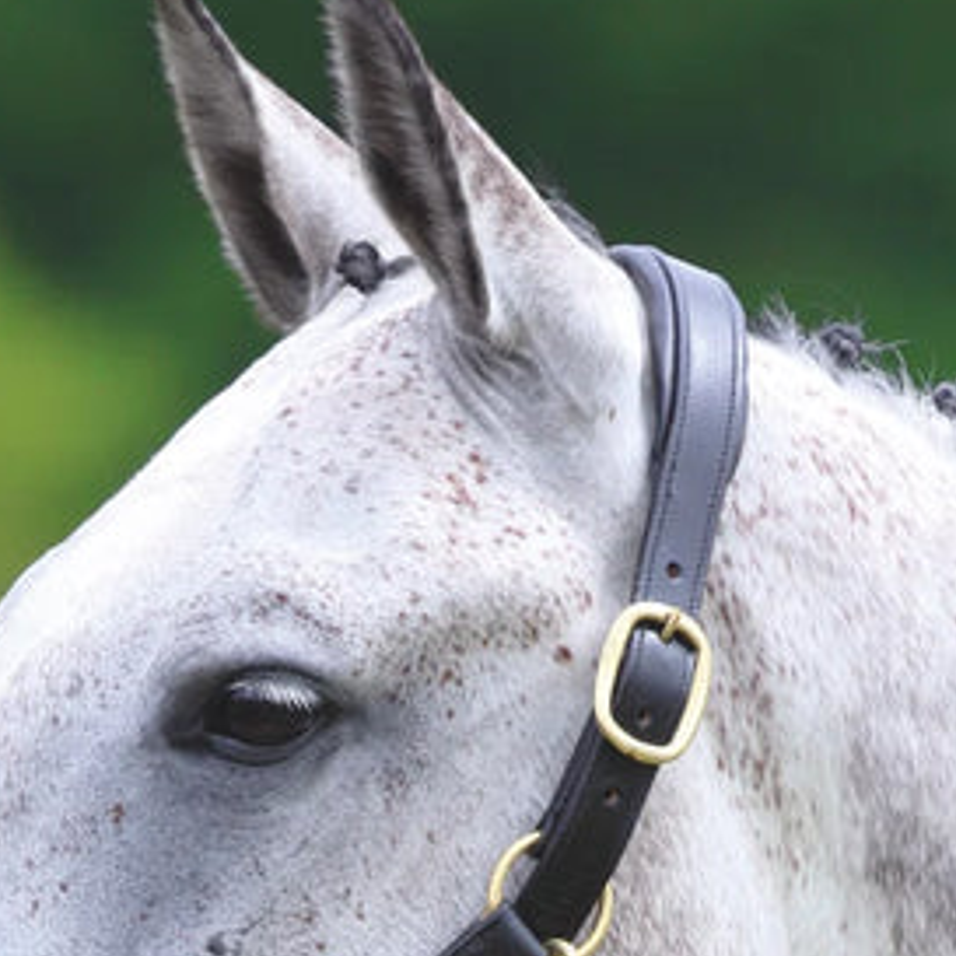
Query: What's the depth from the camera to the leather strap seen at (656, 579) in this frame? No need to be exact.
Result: 4ft
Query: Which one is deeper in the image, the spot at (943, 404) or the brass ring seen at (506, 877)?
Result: the spot at (943, 404)
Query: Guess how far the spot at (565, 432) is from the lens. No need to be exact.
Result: 4ft
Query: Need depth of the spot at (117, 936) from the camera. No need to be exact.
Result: 4ft
